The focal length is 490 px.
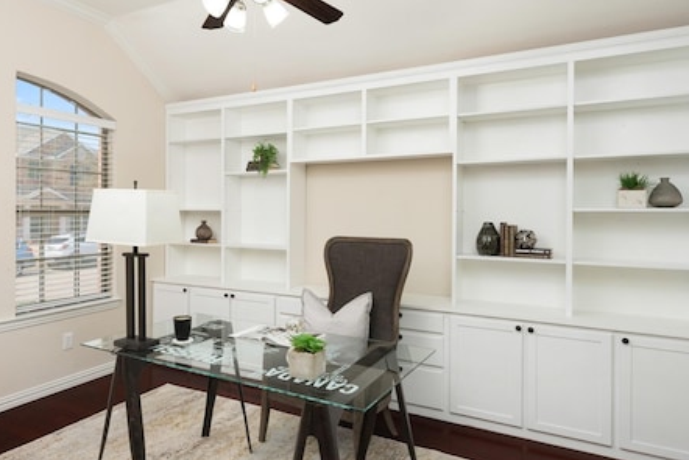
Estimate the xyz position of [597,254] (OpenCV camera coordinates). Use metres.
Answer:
(1.66, 0.17, 3.42)

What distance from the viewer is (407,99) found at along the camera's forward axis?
3926 mm

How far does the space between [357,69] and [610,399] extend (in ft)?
9.27

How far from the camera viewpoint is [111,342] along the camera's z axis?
7.57 feet

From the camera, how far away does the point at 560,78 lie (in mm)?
3491

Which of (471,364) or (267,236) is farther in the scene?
(267,236)

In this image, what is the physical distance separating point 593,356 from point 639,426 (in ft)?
1.41

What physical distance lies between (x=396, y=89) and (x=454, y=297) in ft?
5.28

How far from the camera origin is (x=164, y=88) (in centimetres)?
454

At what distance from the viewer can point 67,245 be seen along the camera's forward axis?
375 cm

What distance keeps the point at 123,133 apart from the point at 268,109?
4.33 feet

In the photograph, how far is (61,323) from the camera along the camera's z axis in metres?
3.59

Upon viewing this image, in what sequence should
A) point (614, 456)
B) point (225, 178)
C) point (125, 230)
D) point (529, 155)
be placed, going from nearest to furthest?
point (125, 230) < point (614, 456) < point (529, 155) < point (225, 178)

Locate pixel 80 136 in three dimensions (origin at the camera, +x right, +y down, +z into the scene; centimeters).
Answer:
(-220, -78, 384)

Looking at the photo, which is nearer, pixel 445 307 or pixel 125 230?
pixel 125 230

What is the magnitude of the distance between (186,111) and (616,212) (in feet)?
11.8

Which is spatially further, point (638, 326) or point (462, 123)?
point (462, 123)

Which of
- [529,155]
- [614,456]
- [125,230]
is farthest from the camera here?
[529,155]

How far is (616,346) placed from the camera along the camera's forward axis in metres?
2.94

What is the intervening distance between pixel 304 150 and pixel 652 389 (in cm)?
292

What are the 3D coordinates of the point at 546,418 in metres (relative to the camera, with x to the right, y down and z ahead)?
(1.22, 1.16, 3.08)

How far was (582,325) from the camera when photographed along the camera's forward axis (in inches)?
119

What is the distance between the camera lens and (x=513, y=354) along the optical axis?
124 inches
